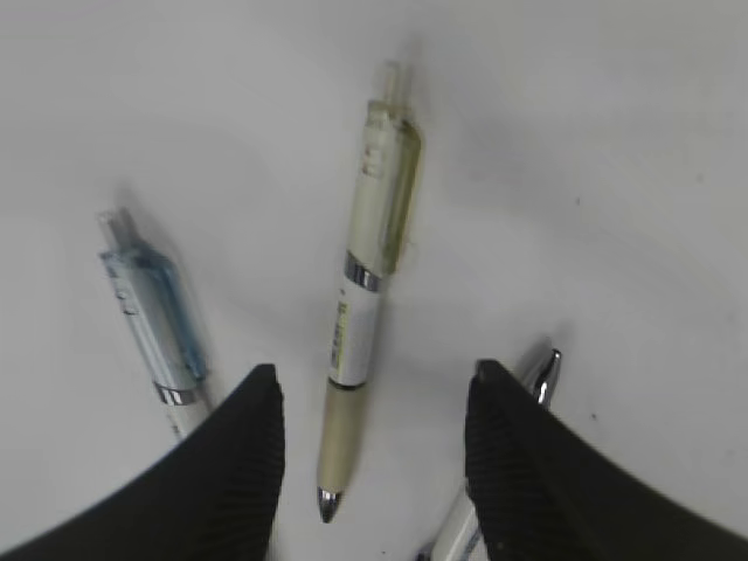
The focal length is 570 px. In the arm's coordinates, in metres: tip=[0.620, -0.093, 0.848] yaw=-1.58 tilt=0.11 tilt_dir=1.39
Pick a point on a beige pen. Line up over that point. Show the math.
Beige pen: pixel (364, 314)
Going straight down, the gripper lands at: (385, 286)
Offset right in the picture: about -0.006 m
Offset up in the picture: about -0.009 m
Picture right, in the arm's axes = (cos(yaw), sin(yaw)) = (cos(-1.58), sin(-1.58)) = (-0.009, -1.000)
Picture up, in the arm's axes = (-sin(yaw), cos(yaw)) = (1.000, -0.009)
Move = offset right * picture right + offset up * picture up = -0.006 * (-0.009, -1.000) + (-0.009) * (1.000, -0.009) = (-0.009, 0.006) m
Target = tip + move = (0.620, -0.093) + (-0.009, 0.006) = (0.611, -0.087) m
Distance to move = sqrt((-0.009)^2 + 0.006^2) = 0.011 m
Lined up to begin with (within 0.02 m)? 0.011 < 0.02, so yes
